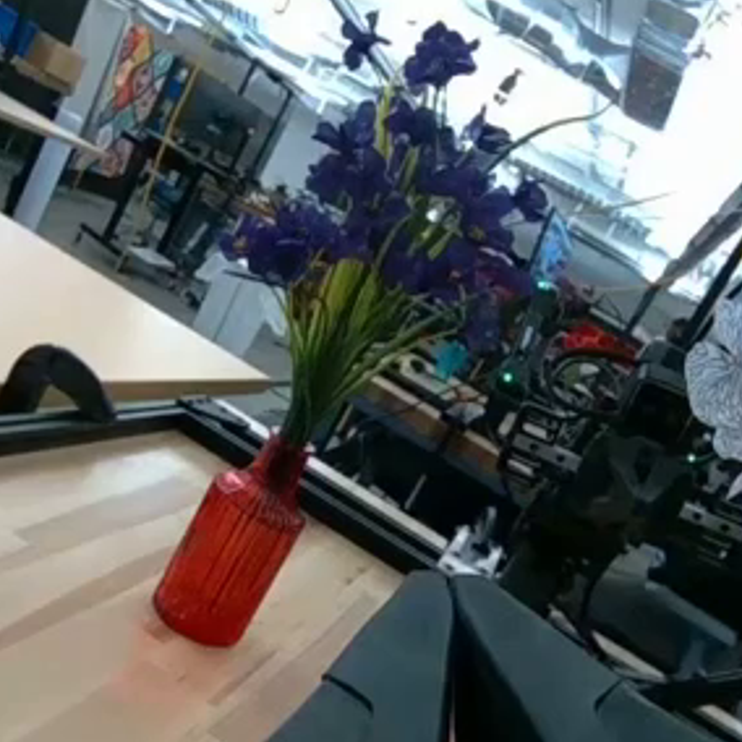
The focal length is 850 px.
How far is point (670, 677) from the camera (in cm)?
76.4
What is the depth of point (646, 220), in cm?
503.8
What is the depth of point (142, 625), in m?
0.48
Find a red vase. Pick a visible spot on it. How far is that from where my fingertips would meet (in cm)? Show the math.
Where the fingertips would meet: at (458, 618), depth ~ 11.0 cm
Red vase: at (249, 523), depth ~ 47.7 cm
Ahead = object depth - fingertip depth = 47.7 - 11.0 = 36.7 cm
Right of the fingertips ~ -8.3 cm
Down from the fingertips ~ 1.1 cm
Total distance = sqrt(ahead**2 + right**2 + down**2) = sqrt(36.7**2 + (-8.3)**2 + 1.1**2) = 37.6 cm
